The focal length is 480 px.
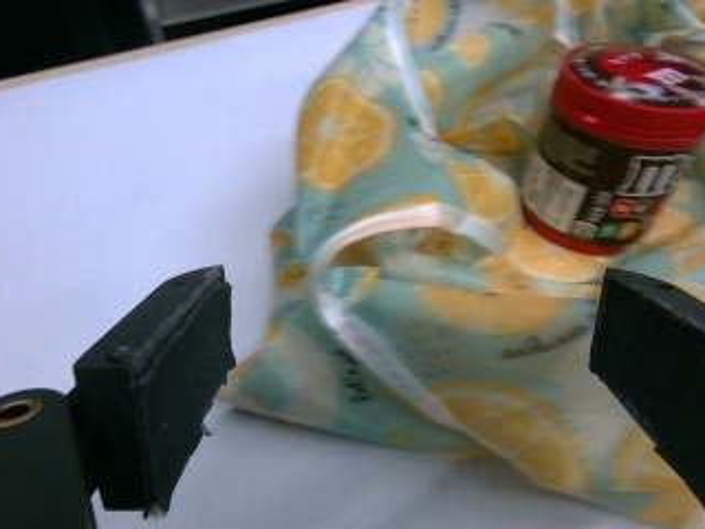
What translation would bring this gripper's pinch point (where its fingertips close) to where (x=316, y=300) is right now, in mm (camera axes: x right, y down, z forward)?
(-23, 2, 15)

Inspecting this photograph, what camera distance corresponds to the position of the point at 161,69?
1.139 ft

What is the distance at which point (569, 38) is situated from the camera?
0.225 m

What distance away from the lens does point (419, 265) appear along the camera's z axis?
0.488 ft

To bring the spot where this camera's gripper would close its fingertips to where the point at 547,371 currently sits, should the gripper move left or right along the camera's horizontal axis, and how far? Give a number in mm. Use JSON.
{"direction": "right", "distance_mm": 36}

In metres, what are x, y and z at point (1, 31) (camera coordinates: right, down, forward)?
(-0.805, -0.534, 1.121)

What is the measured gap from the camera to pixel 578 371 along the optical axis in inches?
4.62

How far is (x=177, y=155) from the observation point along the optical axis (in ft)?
0.896

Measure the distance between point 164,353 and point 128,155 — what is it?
0.237m

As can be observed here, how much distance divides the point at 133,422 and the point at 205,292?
1.06 inches

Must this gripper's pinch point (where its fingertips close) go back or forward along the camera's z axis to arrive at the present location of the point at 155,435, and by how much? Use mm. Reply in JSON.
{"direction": "back", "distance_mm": 46}

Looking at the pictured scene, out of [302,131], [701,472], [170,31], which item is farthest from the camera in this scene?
[170,31]

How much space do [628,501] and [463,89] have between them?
0.555 ft

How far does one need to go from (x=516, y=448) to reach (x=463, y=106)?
15.7 centimetres

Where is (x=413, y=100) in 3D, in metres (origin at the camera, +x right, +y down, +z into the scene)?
(0.024, -0.065, 0.190)

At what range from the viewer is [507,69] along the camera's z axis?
0.225 m

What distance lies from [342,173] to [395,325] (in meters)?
0.056

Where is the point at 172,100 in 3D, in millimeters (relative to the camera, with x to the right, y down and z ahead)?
(-117, -107, 316)

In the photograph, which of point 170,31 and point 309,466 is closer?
point 309,466

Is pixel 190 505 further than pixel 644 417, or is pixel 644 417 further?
pixel 190 505

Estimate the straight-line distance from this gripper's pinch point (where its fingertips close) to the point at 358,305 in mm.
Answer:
20

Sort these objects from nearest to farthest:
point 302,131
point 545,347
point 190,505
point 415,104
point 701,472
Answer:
point 701,472, point 545,347, point 190,505, point 302,131, point 415,104

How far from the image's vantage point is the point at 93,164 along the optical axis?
0.266 m

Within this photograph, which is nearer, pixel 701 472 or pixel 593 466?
pixel 701 472

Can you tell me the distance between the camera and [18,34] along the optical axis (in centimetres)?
114.6

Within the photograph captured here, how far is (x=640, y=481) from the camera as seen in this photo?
117 mm

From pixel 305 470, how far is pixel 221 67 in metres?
0.300
